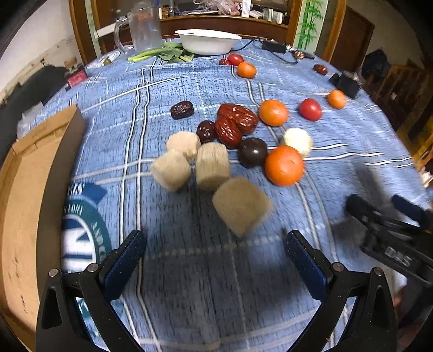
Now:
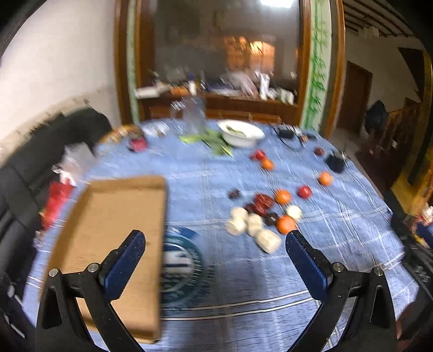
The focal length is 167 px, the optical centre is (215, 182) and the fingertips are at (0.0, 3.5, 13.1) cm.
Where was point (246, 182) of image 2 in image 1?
[208, 92]
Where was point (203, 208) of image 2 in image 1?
[127, 141]
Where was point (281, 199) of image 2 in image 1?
[270, 116]
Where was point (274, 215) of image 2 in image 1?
[258, 144]
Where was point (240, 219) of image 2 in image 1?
[182, 154]
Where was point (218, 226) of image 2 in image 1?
[142, 172]
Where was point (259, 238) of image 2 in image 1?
[222, 199]
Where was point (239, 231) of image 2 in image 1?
[178, 178]
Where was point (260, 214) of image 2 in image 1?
[228, 143]
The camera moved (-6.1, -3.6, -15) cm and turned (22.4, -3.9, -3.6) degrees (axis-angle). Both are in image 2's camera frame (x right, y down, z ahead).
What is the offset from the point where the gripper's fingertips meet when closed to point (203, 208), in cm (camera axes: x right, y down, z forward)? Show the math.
Same point in image 1: (127, 141)
Lens distortion: too large to triangulate
Depth ≈ 31.9 cm
Right of the camera = (x - centre x) · depth / focal length = (203 - 215) · 31.9 / 167 = -2.3 cm
Down from the camera = (y - centre y) · depth / focal length = (208 - 182) · 31.9 / 167 = 5.0 cm
Offset = (right, down, depth) - fingertips = (-2.3, 5.0, 31.9) - (0.0, 3.5, 13.1) = (-2.3, 1.5, 18.8) cm
Between the fingers? no
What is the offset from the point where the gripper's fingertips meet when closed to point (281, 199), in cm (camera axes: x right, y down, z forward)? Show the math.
Same point in image 1: (270, 116)
Lens distortion: too large to triangulate
Depth ≈ 32.1 cm
Right of the camera ≈ 13.3 cm
Down from the camera ≈ 3.5 cm
Offset = (right, down, depth) - fingertips = (13.3, 3.5, 32.1) - (0.0, 3.5, 13.1) = (13.3, 0.0, 19.0) cm
Between the fingers? no
